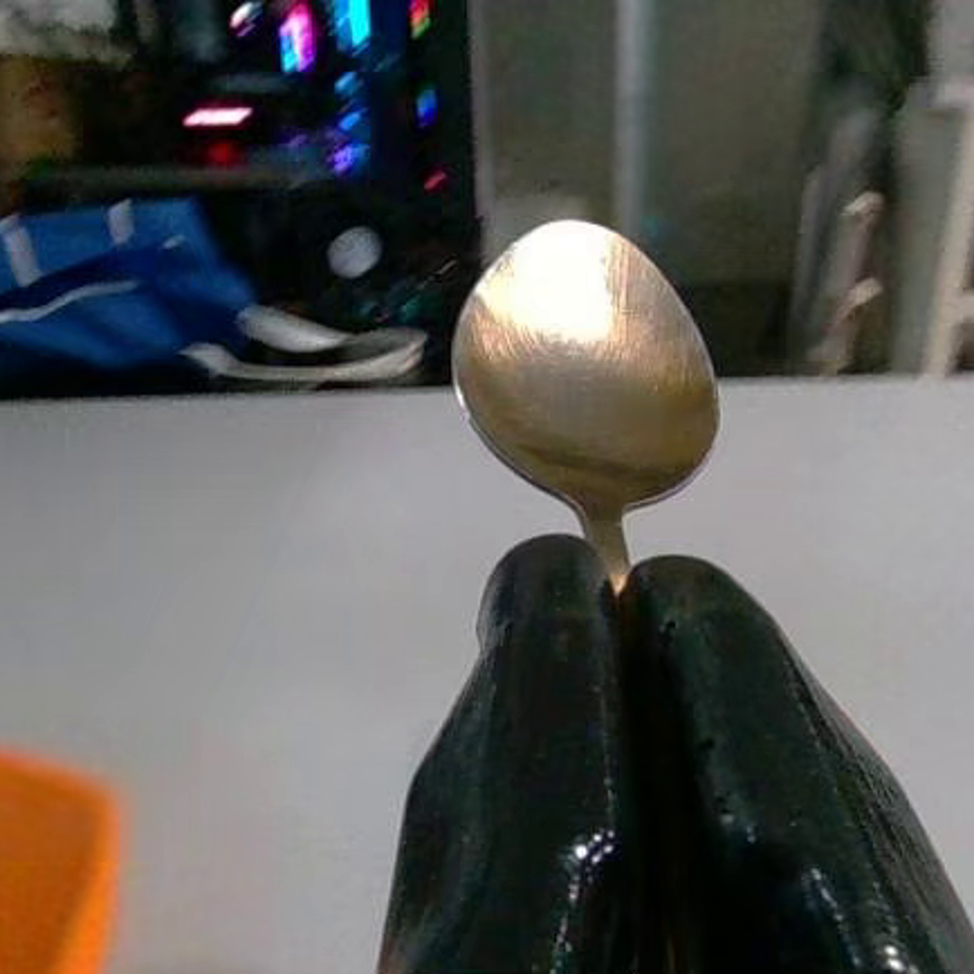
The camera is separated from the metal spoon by 4.9 inches.
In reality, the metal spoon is 1.6 inches wide.
